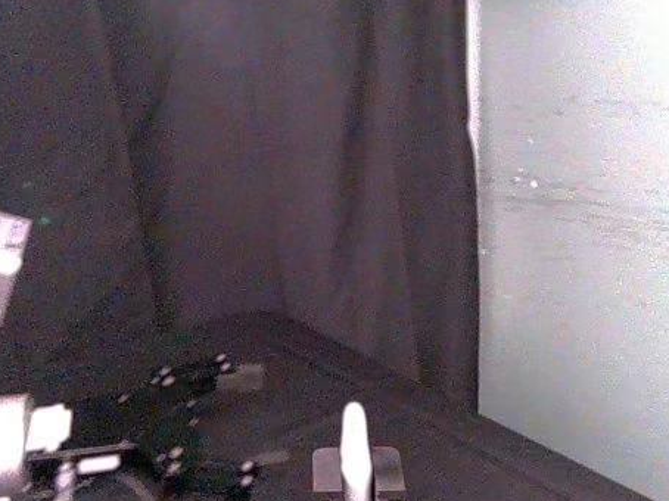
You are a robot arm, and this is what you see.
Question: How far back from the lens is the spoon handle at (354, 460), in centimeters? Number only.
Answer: 14.7

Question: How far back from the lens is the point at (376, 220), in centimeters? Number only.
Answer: 89.5

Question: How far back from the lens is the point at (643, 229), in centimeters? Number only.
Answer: 71.3

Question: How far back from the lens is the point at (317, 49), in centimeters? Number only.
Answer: 80.9

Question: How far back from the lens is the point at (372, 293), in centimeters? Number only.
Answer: 92.6

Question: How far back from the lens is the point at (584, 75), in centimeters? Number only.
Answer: 73.4

